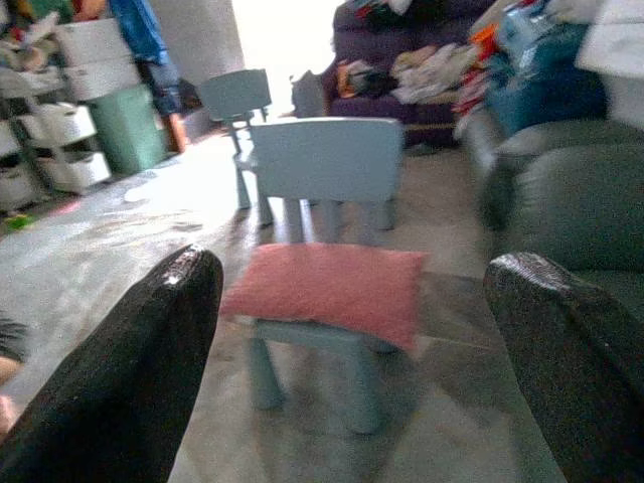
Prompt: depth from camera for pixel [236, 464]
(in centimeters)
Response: 88.1 cm.

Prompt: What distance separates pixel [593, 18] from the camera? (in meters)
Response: 0.935 m.

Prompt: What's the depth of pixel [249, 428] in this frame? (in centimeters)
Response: 95.2 cm.

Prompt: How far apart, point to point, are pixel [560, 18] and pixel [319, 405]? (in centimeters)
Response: 110.5 cm.

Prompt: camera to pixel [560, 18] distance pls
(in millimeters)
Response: 996 mm.

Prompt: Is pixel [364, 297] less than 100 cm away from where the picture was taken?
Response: Yep.

